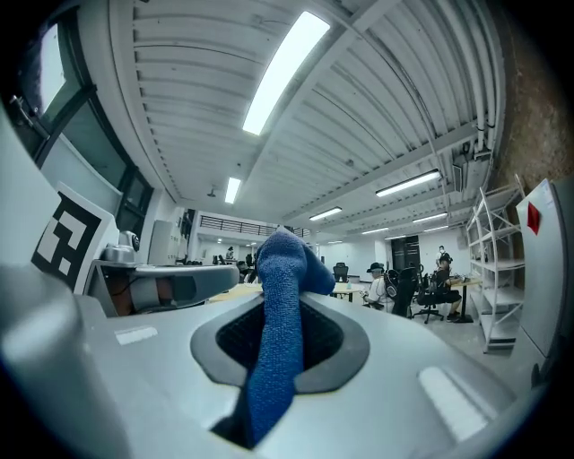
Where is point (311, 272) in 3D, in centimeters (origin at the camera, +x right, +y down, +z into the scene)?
(2.3, 4.2, 11.4)

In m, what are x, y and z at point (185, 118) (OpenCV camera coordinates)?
(-1.250, -1.327, 1.183)

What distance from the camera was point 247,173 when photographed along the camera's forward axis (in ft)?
7.777

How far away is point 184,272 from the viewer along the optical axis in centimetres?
8.8

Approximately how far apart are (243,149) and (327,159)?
1313mm

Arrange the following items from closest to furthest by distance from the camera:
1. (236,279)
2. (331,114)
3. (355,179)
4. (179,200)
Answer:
(236,279) → (331,114) → (355,179) → (179,200)

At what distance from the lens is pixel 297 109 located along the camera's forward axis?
121.2 centimetres

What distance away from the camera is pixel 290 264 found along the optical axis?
0.099m

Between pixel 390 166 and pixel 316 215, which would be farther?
pixel 316 215

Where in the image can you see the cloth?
(276, 333)

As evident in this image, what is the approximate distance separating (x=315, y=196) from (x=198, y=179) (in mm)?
2738

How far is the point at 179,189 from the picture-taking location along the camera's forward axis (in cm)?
292.0

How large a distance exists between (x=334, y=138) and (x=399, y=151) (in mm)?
1084

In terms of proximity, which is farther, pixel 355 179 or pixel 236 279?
pixel 355 179

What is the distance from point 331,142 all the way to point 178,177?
3053mm

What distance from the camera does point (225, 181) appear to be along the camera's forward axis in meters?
2.682

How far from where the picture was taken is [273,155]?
1.965m

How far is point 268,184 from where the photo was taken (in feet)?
9.163
